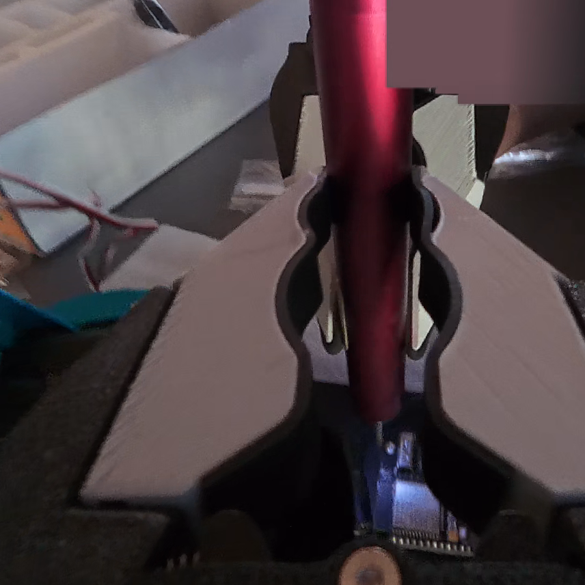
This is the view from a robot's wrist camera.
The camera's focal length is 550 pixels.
### the depth at the surface at 486,490, in millimetres?
About 71 mm

### Estimate the distance from the camera to the surface at 276,573. Measure in millimetres.
About 57 mm

### Checking: how far is the surface at 48,211 from my camera right now, in millimetres?
About 375 mm

### camera to the surface at 514,277 distance pls
Measure in millimetres.
About 91 mm

